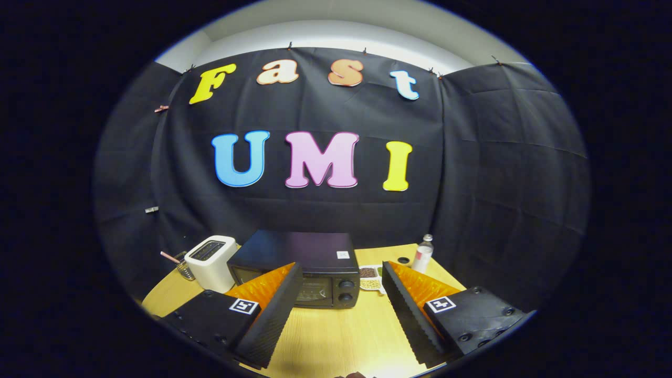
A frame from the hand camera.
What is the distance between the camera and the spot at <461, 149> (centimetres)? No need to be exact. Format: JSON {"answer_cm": 82}
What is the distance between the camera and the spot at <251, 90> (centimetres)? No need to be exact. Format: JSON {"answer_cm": 66}
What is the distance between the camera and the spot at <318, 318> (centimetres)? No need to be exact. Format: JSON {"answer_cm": 36}
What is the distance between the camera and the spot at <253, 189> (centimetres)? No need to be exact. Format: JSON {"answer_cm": 77}
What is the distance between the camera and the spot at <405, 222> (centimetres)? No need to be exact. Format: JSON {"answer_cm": 96}
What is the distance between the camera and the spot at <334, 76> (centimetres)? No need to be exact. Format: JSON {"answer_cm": 73}
